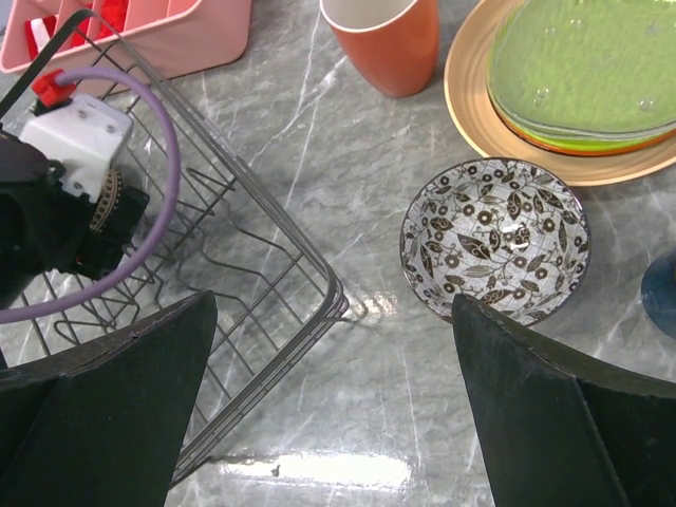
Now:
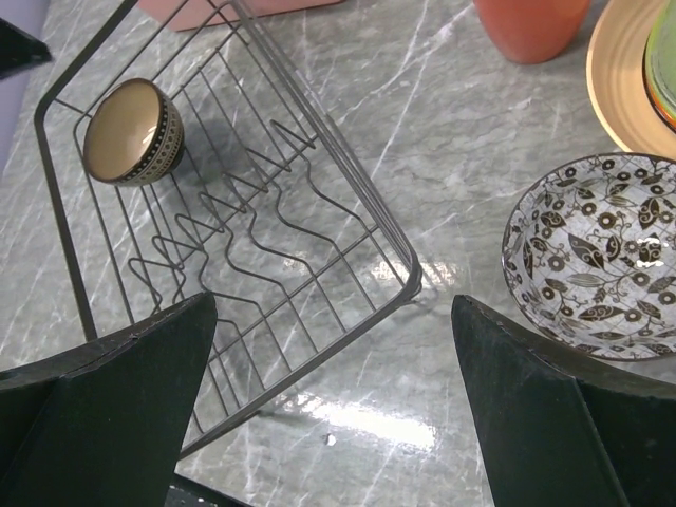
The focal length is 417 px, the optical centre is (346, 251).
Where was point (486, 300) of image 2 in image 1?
[401, 306]
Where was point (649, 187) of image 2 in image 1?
[508, 184]
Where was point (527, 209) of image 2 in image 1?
[416, 217]
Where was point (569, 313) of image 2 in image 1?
hidden
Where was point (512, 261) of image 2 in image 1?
[411, 264]
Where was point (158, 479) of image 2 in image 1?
on the gripper
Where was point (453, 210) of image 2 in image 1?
[360, 231]
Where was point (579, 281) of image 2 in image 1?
[473, 273]
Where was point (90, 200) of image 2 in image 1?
hidden
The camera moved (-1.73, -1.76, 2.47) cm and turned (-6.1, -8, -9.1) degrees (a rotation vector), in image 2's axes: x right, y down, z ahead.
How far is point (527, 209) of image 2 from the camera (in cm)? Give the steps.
Match in image 1: (416, 217)
Lens distortion: small
Corrected for the turn = (416, 217) rotated by (6.1, 8, 9.1) degrees = (487, 187)
Disparity in x = 487 − 527 = -40 px
Pixels from centre = 487 − 346 = 141 px
Depth = (focal length × move right − pixels from centre × move ahead) ÷ disparity = (417 × (-1.73) − 141 × 2.47) ÷ (-40) = (-721.41 − 348.27) ÷ (-40) = -1069.68 ÷ (-40) = 26.7 cm
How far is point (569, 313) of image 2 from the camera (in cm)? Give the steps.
Match in image 1: hidden, so can't triangulate
Estimated depth ≈ 26.4 cm
